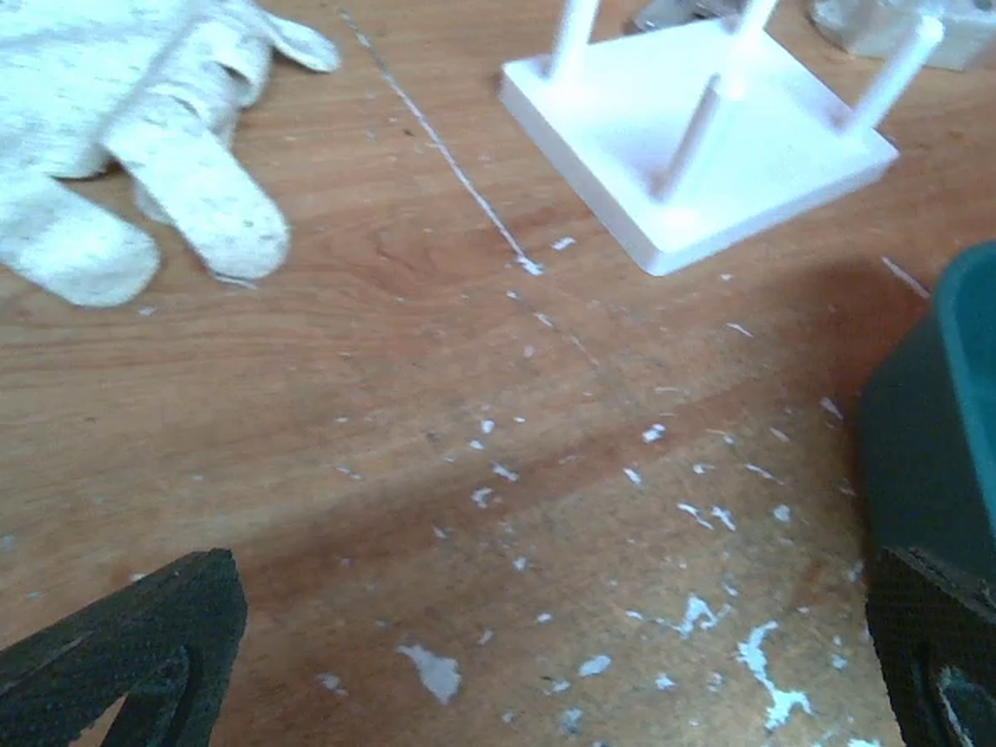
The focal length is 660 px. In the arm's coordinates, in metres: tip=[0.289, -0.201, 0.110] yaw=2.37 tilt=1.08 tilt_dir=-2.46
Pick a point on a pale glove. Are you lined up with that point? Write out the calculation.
Pale glove: pixel (132, 64)
Where the gripper would land if it went straight down: (480, 686)
Offset right in the image: about -0.141 m
Offset up in the image: about 0.187 m
Image right, in the arm's axes = (cos(yaw), sin(yaw)) = (cos(2.37), sin(2.37)) = (-0.717, 0.697)
Image up, in the arm's axes = (-sin(yaw), cos(yaw)) = (-0.697, -0.717)
Move = offset right * image right + offset up * image up = -0.141 * (-0.717, 0.697) + 0.187 * (-0.697, -0.717) = (-0.029, -0.232) m
Goal = tip + move = (0.289, -0.201) + (-0.029, -0.232) = (0.260, -0.433) m
Distance to move = sqrt((-0.029)^2 + (-0.232)^2) = 0.234 m
Lined up (within 0.02 m)? 0.234 >= 0.02, so no
